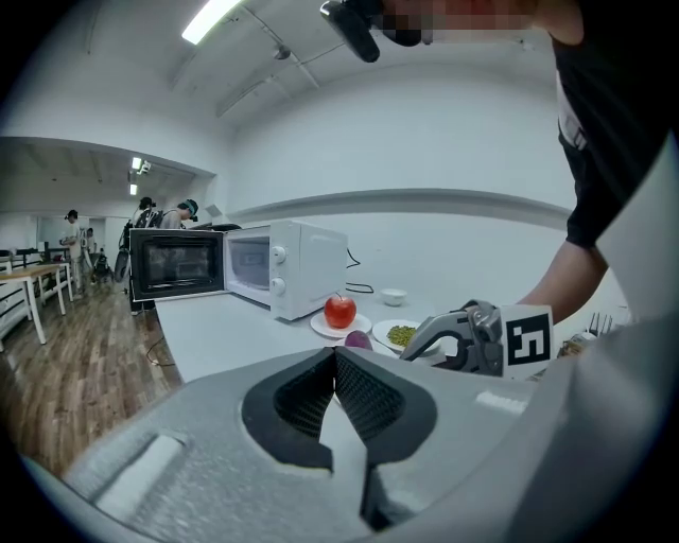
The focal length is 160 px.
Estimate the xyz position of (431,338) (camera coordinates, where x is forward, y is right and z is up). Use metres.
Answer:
(0.191, 0.130, -0.097)

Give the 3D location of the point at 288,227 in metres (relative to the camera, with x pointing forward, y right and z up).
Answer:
(0.356, -0.112, 0.095)

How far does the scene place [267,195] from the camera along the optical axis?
1.762m

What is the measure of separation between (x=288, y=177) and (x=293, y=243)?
163.8 centimetres

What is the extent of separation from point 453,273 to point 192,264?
1.641 meters

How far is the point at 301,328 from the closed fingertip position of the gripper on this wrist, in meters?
0.295

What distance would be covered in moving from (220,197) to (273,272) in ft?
8.852

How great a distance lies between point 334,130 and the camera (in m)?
1.337

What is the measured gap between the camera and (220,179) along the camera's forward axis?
2055mm

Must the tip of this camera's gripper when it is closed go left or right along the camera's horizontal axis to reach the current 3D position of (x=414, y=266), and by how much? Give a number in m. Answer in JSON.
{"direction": "right", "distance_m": 0.652}

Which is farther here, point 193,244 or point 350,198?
point 350,198

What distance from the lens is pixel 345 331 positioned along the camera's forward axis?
1.184 feet

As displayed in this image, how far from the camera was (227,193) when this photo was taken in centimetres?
216.8

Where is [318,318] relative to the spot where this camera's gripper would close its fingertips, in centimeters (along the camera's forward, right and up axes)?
(30.5, -5.5, -8.1)

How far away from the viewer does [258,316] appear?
0.420m

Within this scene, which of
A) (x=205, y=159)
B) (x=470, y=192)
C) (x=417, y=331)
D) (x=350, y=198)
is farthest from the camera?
(x=205, y=159)

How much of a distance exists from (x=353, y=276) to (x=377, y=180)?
882mm

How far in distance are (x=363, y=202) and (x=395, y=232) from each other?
417mm

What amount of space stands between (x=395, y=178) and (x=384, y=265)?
0.743m

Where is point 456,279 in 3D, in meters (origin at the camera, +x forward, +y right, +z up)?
(1.134, 0.986, -0.090)

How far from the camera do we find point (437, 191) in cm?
107.1

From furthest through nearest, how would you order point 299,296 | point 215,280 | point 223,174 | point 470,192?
point 223,174
point 470,192
point 215,280
point 299,296

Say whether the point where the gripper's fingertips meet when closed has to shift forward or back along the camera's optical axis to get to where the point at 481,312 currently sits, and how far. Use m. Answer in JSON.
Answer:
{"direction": "forward", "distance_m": 0.050}

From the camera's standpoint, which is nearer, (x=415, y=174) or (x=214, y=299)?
(x=214, y=299)

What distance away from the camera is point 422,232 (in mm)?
1229

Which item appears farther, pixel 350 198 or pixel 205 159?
pixel 205 159

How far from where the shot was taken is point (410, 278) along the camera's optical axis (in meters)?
1.304
